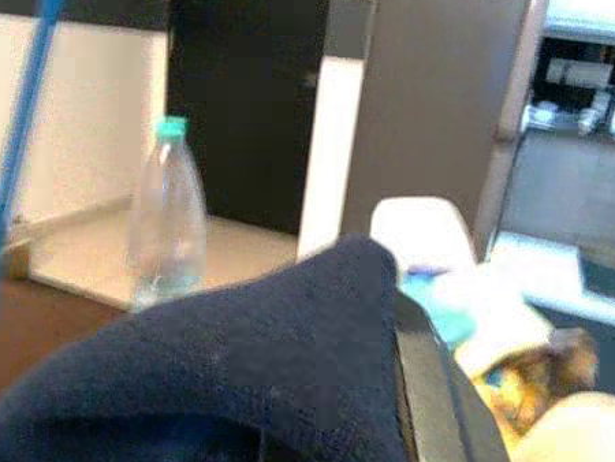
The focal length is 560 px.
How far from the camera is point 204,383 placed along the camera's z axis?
0.213ft

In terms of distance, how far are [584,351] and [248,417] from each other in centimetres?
119.4

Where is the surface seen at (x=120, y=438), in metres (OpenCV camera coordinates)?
(-0.026, 0.029, 0.078)

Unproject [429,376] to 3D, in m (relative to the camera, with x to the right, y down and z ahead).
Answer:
(0.017, 0.020, 0.074)

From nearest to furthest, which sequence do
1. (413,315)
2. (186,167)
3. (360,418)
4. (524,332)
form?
(360,418), (413,315), (186,167), (524,332)

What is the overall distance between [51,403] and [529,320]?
1.262m

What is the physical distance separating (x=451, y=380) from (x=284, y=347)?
0.96 inches

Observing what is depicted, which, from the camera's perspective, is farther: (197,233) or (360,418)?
(197,233)

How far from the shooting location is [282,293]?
0.080 metres

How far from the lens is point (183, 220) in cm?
57.5

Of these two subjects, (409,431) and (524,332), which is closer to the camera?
(409,431)

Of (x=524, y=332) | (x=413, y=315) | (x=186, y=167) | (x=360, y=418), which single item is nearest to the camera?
(x=360, y=418)

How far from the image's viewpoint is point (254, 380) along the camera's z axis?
0.063 meters

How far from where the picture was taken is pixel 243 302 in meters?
0.077

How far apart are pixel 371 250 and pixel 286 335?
0.037 metres

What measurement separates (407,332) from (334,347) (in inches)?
0.66

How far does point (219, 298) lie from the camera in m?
0.079

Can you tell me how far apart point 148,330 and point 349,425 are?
30mm

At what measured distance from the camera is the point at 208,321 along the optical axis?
7.3 cm

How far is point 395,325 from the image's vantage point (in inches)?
3.30

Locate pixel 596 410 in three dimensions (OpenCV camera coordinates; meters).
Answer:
(0.342, 0.212, 0.640)

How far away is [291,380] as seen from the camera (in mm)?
64

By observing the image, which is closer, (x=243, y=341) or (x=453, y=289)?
(x=243, y=341)
